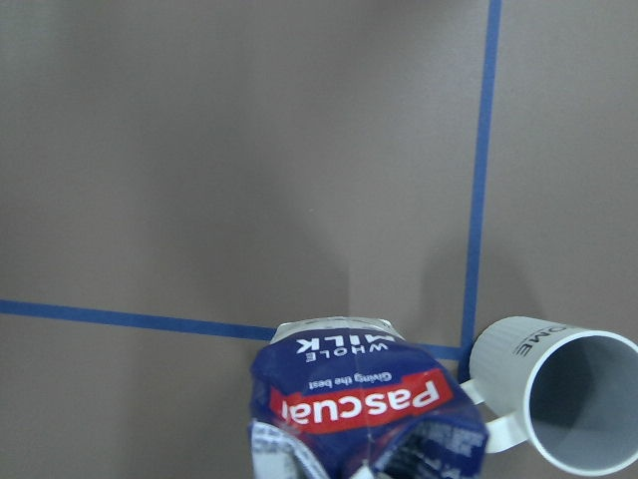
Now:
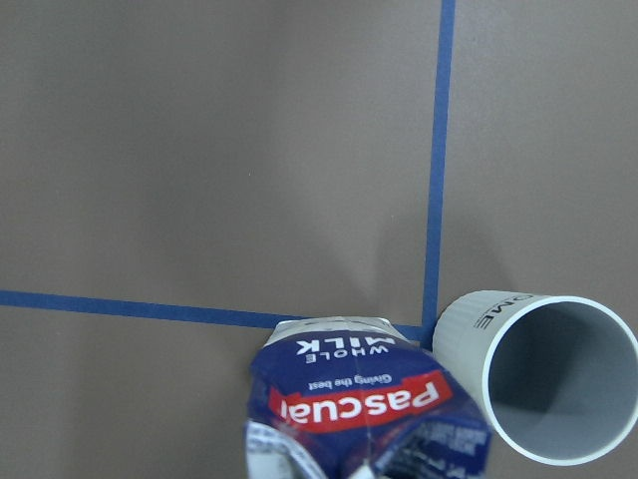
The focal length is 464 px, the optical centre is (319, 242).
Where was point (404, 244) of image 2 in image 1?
[446, 274]
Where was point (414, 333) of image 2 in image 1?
[453, 354]
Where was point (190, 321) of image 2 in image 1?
[256, 339]
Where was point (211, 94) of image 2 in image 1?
[277, 136]
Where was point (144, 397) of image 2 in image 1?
[214, 406]
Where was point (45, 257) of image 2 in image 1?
[129, 280]
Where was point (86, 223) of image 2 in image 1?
[165, 250]
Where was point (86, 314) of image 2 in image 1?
[164, 331]
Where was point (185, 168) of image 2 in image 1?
[253, 202]
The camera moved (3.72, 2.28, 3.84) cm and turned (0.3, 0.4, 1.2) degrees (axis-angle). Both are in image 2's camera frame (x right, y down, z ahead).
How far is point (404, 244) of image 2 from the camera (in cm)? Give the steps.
Same point in image 1: (446, 274)
Lens distortion: small
Corrected for the turn = (446, 274) rotated by (-0.3, -0.4, -1.2) degrees = (443, 274)
Shift in x = 443 − 404 = 39 px
Pixels from centre = 443 − 319 = 124 px
Depth = (focal length × move right − pixels from centre × move ahead) / shift = (464 × 3.72 − 124 × 3.84) / 39 = (1726.08 − 476.16) / 39 = 1249.92 / 39 = 32.0 cm
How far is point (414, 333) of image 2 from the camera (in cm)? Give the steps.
Same point in image 1: (453, 354)
Lens distortion: small
Corrected for the turn = (453, 354) rotated by (-0.3, -0.4, -1.2) degrees = (452, 354)
Shift in x = 452 − 414 = 38 px
Pixels from centre = 452 − 319 = 133 px
Depth = (focal length × move right − pixels from centre × move ahead) / shift = (464 × 3.72 − 133 × 3.84) / 38 = (1726.08 − 510.72) / 38 = 1215.36 / 38 = 32.0 cm
